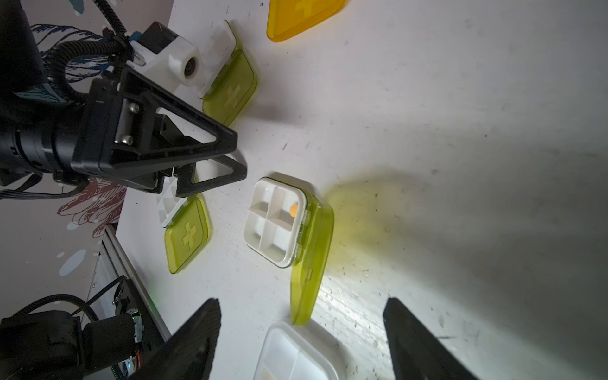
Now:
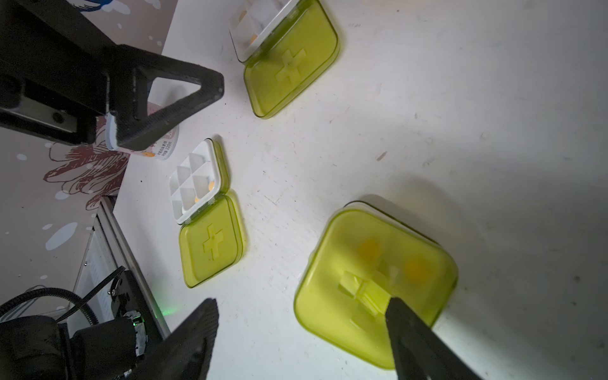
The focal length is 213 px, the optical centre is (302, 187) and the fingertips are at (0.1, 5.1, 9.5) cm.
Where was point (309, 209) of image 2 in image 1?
[248, 192]
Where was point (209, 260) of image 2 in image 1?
[187, 250]
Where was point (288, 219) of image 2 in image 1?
[236, 203]
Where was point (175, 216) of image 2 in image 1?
[161, 221]
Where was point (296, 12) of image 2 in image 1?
[232, 60]
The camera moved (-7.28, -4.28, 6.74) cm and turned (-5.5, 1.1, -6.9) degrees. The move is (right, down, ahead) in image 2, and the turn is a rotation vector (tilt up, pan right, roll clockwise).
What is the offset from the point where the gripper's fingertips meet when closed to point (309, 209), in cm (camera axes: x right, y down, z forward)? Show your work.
In image 1: (248, 192)
Lens distortion: small
With the camera's turn undone = (248, 192) rotated by (5.5, -1.1, 6.9) degrees = (244, 165)
Parallax in x = 244 - 309 = -65 px
Pixels from centre = 244 - 302 = -58 px
Depth = (focal length * move right - pixels from centre * move ahead) / parallax = (213 * (-7.28) - (-58) * 6.74) / (-65) = (-1550.64 - (-390.92)) / (-65) = -1159.72 / (-65) = 17.8 cm
Right of the camera = (x - centre x) * depth / focal length = (309 - 302) * 17.8 / 213 = 0.6 cm
Down from the camera = (y - centre y) * depth / focal length = (209 - 187) * 17.8 / 213 = 1.8 cm
From the fingertips = (right, down, depth) - fingertips = (0.6, 1.8, 17.8) - (0.1, 5.1, 9.5) = (0.5, -3.3, 8.3) cm
Between the fingers? no
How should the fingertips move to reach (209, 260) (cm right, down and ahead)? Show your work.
In image 1: (187, 250)
Lens distortion: small
With the camera's turn undone = (187, 250) rotated by (5.5, -1.1, 6.9) degrees = (179, 215)
Parallax in y = 215 - 260 = -45 px
Pixels from centre = 215 - 187 = 28 px
Depth = (focal length * move down - pixels from centre * move ahead) / parallax = (213 * (-4.28) - 28 * 6.74) / (-45) = (-911.64 - 188.72) / (-45) = -1100.36 / (-45) = 24.5 cm
Right of the camera: about -10.6 cm
Down from the camera: about 7.7 cm
From the fingertips = (right, down, depth) - fingertips = (-10.6, 7.7, 24.5) - (0.1, 5.1, 9.5) = (-10.7, 2.6, 15.0) cm
Between the fingers? no
